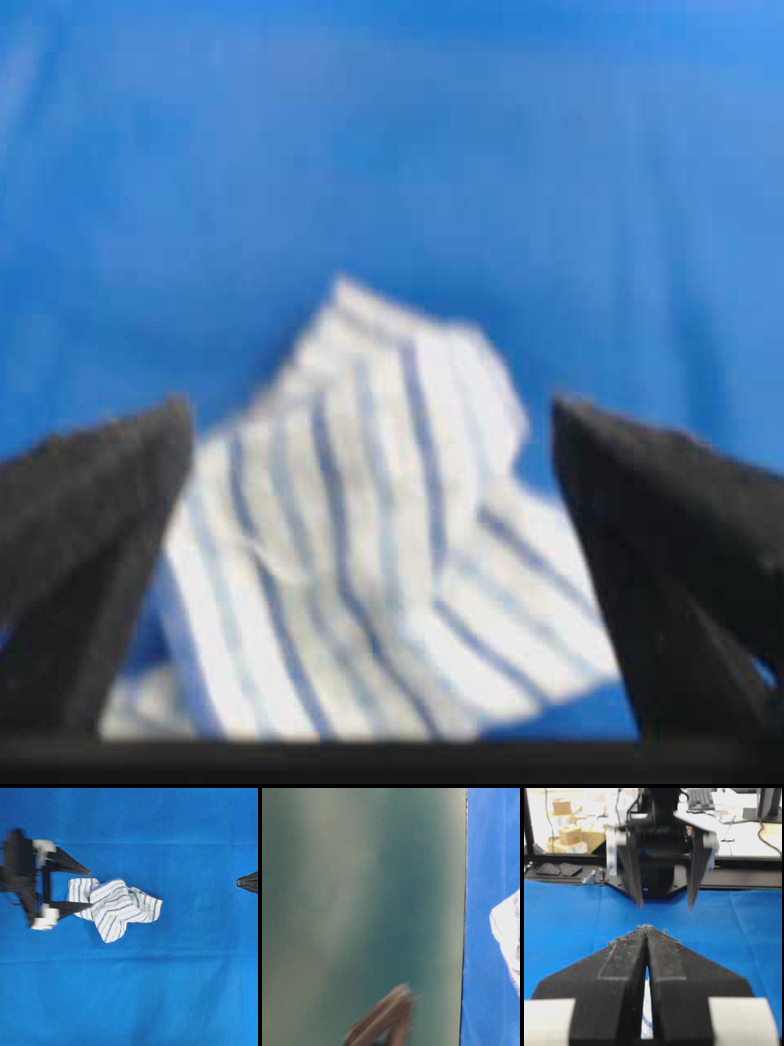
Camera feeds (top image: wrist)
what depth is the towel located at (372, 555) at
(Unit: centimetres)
28.5 centimetres.
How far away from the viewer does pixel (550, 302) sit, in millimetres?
392 millimetres.
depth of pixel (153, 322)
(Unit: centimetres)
37.9 centimetres.
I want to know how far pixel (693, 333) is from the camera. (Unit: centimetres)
38.6 centimetres.
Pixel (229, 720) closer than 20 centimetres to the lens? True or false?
False.
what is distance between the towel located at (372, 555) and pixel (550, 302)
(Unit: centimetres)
14.7 centimetres.
